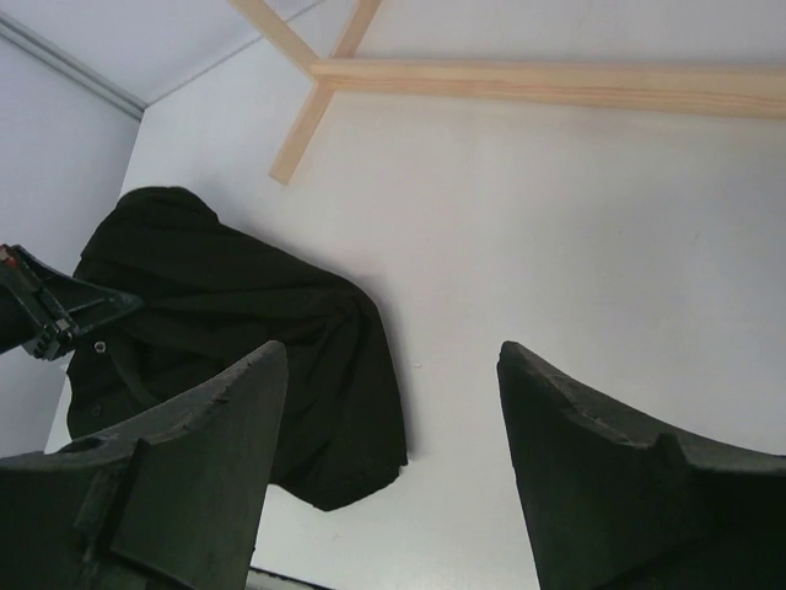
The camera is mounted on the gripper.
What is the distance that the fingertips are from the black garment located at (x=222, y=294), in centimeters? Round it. 38
